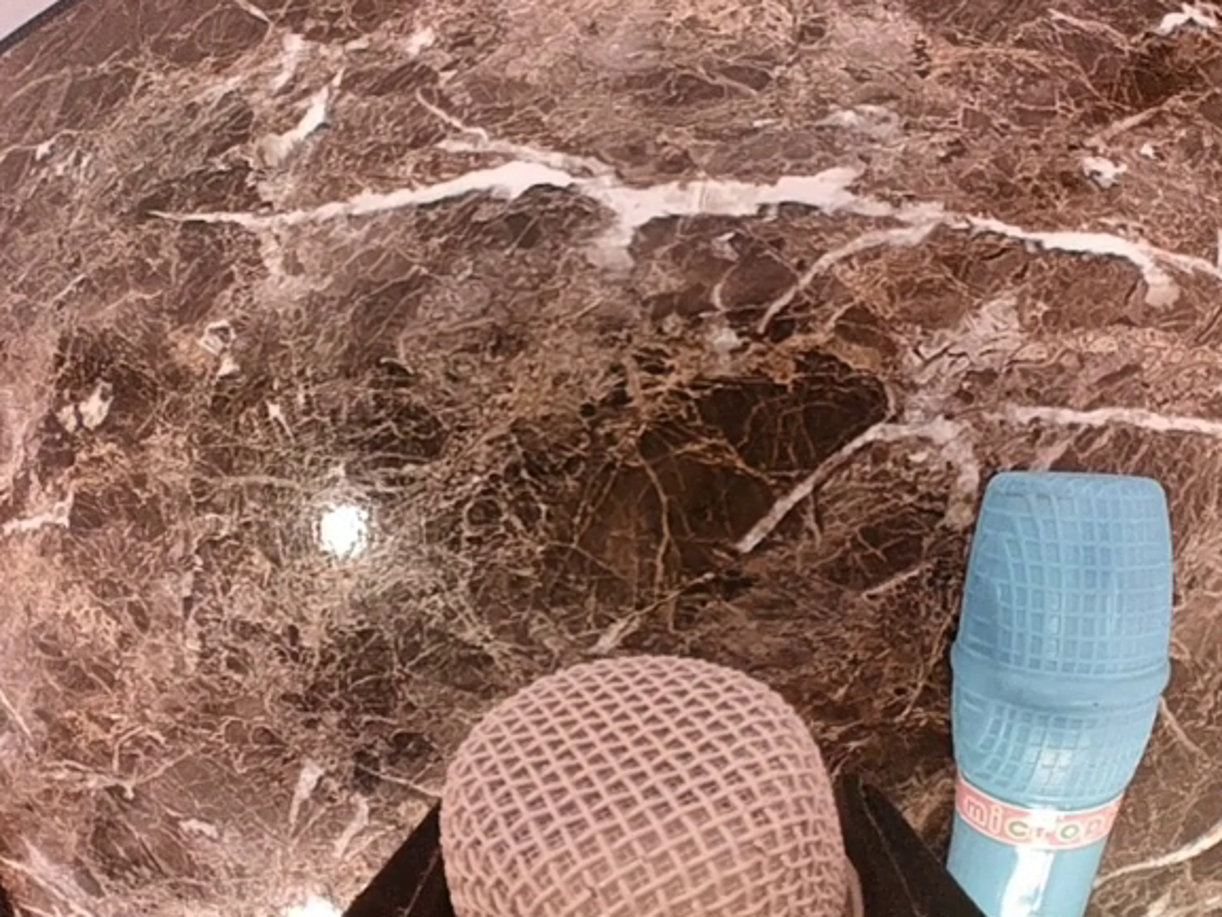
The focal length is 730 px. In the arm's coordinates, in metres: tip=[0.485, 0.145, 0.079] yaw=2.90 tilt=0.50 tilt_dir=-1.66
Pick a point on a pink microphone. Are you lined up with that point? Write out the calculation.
Pink microphone: pixel (647, 816)
Where the gripper would land: (660, 825)
Gap right in the picture ≈ 0.001 m
Gap up in the picture ≈ 0.016 m
Picture right, in the arm's axes = (cos(yaw), sin(yaw)) = (cos(2.90), sin(2.90)) = (-0.971, 0.239)
Picture up, in the arm's axes = (-sin(yaw), cos(yaw)) = (-0.239, -0.971)
Move = gap right × picture right + gap up × picture up = 0.001 × (-0.971, 0.239) + 0.016 × (-0.239, -0.971) = (-0.005, -0.015) m
Target = tip + move = (0.485, 0.145) + (-0.005, -0.015) = (0.480, 0.130) m
Distance to move = √((-0.005)² + (-0.015)²) = 0.016 m
Lined up (within 0.02 m)? 0.016 < 0.02, so yes
